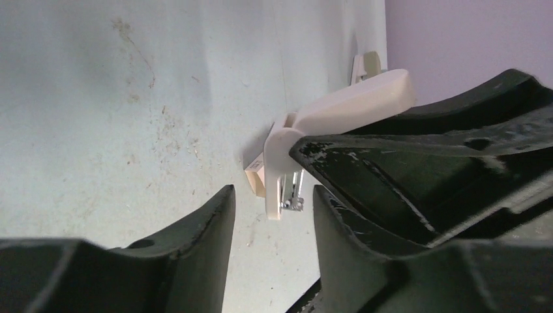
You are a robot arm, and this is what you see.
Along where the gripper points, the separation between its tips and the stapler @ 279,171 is 1 centimeter.
